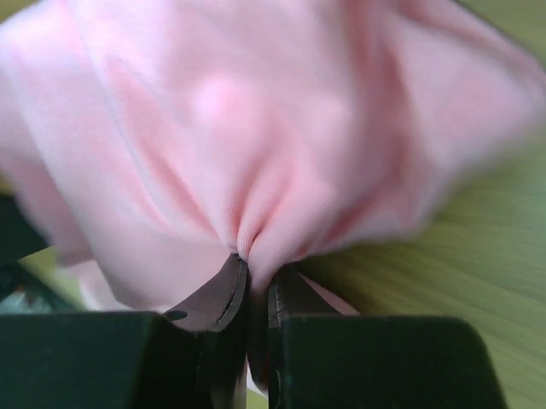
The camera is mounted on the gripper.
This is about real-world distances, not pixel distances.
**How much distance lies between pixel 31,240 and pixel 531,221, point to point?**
24.5 centimeters

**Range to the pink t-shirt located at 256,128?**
11.7 centimeters

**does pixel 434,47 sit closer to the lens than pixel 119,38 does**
yes

